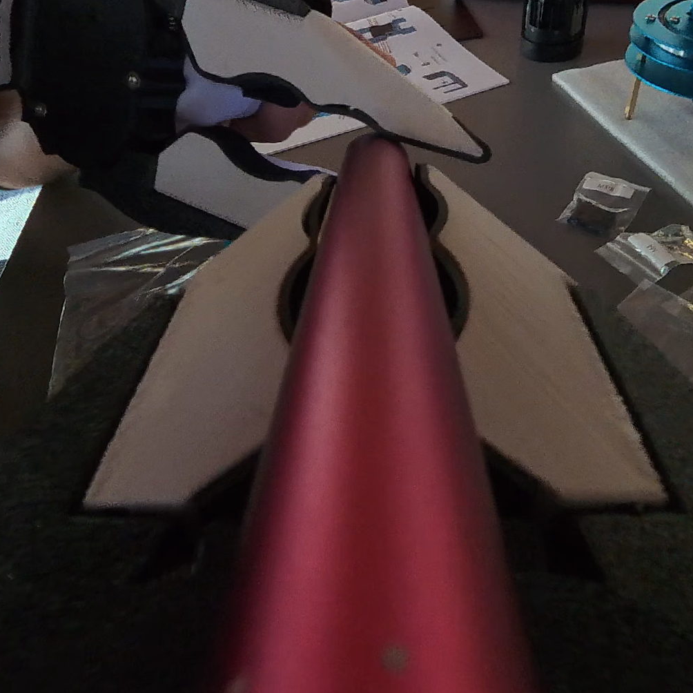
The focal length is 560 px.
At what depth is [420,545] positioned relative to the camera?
50 millimetres

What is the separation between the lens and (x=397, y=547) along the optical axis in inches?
1.98

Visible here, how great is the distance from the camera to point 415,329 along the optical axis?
2.70 inches

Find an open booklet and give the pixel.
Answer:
(404, 40)

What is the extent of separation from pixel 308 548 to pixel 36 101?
199 mm

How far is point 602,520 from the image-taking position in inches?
2.55

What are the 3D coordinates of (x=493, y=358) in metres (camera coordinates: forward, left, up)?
(0.082, -0.022, -0.001)

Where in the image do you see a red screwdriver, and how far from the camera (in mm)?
(361, 471), 55 mm

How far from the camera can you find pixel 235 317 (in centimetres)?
9.0

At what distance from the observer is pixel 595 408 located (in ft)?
0.246

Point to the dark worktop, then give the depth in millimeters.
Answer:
(540, 148), 377 millimeters

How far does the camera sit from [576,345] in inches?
3.27

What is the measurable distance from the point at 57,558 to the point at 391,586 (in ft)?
0.123

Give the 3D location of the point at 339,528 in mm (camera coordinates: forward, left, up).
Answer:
(52, 0, -15)

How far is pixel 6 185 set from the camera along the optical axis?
0.952ft
